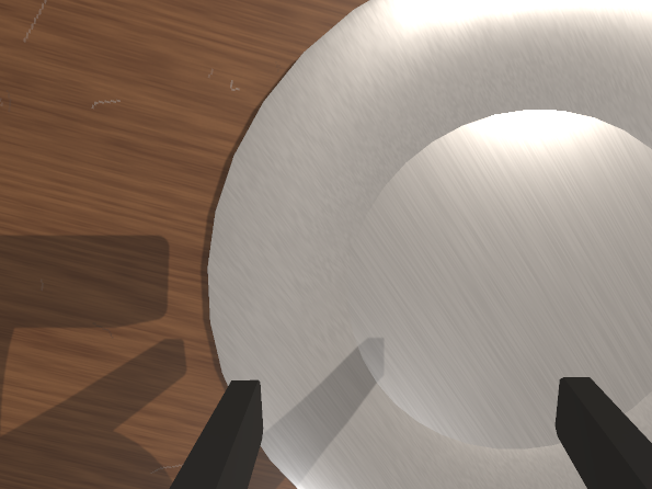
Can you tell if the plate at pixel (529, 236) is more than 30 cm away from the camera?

No

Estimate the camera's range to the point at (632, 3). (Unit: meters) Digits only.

0.168

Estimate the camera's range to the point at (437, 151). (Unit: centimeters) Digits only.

19.4

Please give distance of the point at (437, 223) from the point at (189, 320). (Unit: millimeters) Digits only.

113

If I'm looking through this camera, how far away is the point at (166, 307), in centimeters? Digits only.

22.2

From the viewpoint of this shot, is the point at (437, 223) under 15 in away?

Yes

